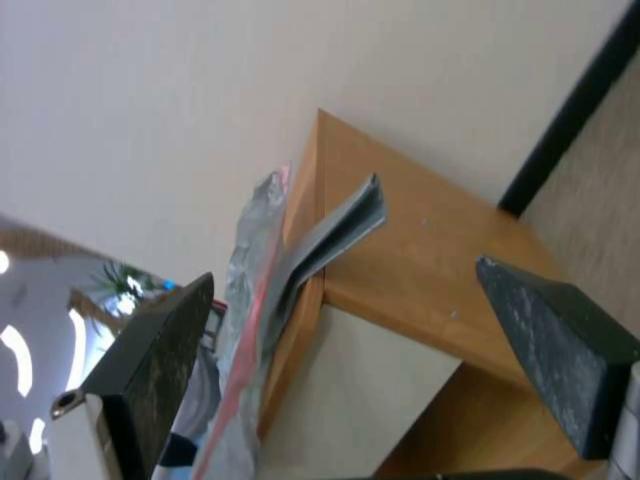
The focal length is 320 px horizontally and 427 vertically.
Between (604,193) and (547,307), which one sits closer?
(547,307)

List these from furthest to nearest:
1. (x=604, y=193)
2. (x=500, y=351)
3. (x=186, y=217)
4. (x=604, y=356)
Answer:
(x=186, y=217) > (x=604, y=193) > (x=500, y=351) > (x=604, y=356)

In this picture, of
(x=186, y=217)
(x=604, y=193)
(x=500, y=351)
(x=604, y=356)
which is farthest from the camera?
(x=186, y=217)

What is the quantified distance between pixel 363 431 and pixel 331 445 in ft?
0.139

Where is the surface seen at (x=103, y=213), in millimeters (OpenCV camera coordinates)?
(-449, -45, 666)

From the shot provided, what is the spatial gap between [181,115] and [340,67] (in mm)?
289

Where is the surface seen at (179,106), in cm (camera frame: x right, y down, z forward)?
(-25.3, -18.2, 57.5)

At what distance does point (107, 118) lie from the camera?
0.582 m

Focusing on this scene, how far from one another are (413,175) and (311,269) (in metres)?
0.334

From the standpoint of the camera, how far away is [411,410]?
1.215ft

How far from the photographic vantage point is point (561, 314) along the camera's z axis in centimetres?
8.4

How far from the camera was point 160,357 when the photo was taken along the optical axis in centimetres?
8.4

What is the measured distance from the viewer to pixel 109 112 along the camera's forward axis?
0.577 metres

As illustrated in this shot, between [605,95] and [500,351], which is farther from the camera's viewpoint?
[605,95]

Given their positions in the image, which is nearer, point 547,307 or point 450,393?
point 547,307

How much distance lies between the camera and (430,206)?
497 mm

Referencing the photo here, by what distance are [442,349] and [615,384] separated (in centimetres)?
25.2

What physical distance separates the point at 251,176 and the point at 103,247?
0.365 m

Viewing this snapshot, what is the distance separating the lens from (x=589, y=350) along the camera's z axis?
0.246 feet

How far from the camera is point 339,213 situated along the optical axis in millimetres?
265

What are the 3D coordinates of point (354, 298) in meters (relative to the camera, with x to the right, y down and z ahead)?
(0.029, 0.036, 0.286)

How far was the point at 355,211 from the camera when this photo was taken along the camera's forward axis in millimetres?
262

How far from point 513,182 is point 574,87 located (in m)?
0.153
